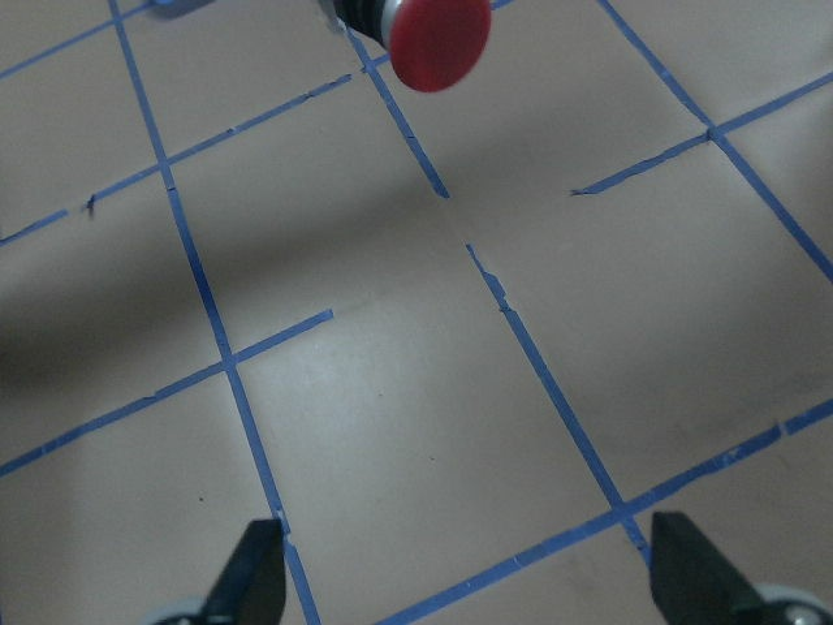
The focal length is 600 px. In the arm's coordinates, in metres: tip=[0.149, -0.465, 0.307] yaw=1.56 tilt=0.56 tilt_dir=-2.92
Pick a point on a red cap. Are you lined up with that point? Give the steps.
Red cap: at (437, 38)
Spot straight below the gripper: (506, 573)
Gap right in the picture ≈ -0.002 m
Gap up in the picture ≈ 0.192 m
Picture right, in the arm's axes = (cos(yaw), sin(yaw)) = (cos(1.56), sin(1.56)) = (0.011, 1.000)
Picture up, in the arm's axes = (-sin(yaw), cos(yaw)) = (-1.000, 0.011)
Move = gap right · picture right + gap up · picture up = -0.002 · (0.011, 1.000) + 0.192 · (-1.000, 0.011) = (-0.192, 0.000) m
Goal = tip + move = (0.149, -0.465) + (-0.192, 0.000) = (-0.043, -0.465) m
Length of the move = √((-0.192)² + 0.000²) = 0.192 m
Lined up (within 0.02 m)? 0.192 ≥ 0.02, so no
